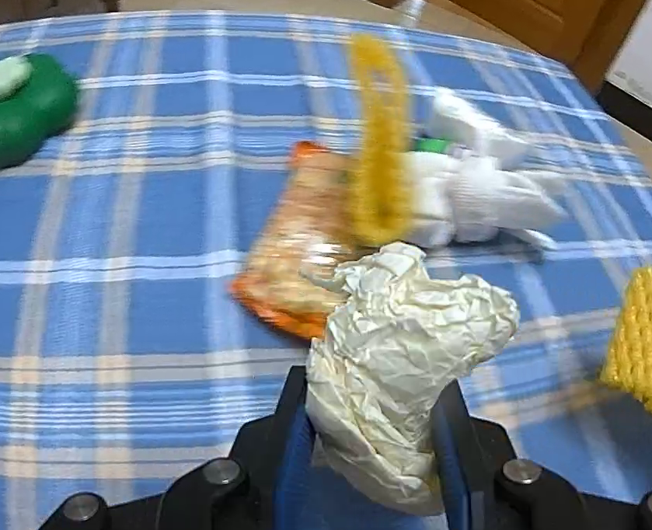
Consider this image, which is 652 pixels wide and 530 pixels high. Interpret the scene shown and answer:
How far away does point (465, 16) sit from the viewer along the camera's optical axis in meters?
1.836

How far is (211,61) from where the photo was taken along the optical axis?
0.992 feet

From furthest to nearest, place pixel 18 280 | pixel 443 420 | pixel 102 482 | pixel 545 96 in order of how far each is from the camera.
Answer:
1. pixel 545 96
2. pixel 18 280
3. pixel 102 482
4. pixel 443 420

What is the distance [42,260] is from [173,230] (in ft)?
0.214

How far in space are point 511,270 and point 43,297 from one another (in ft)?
0.740

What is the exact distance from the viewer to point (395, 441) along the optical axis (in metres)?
0.096

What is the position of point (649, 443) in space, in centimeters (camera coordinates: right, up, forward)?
(15.4, -8.8, 18.0)

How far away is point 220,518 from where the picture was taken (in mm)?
70

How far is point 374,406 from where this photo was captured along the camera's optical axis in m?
0.097

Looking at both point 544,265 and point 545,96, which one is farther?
point 545,96

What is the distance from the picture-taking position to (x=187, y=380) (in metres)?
0.174

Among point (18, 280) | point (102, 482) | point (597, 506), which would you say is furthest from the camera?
point (18, 280)

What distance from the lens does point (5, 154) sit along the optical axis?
0.687 ft

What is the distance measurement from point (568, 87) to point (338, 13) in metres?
1.475

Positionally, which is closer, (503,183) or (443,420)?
(443,420)

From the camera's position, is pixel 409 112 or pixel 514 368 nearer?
pixel 514 368

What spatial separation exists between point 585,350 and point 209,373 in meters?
0.176

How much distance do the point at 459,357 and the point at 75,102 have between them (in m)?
0.254

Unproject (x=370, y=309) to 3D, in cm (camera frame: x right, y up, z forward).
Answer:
(0.9, -0.9, 9.9)

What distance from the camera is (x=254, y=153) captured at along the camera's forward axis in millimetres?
253

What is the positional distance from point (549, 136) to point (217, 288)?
0.266m

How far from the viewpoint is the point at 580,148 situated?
1.058 ft

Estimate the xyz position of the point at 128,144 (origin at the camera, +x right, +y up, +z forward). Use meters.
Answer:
(-0.110, 0.065, 0.243)
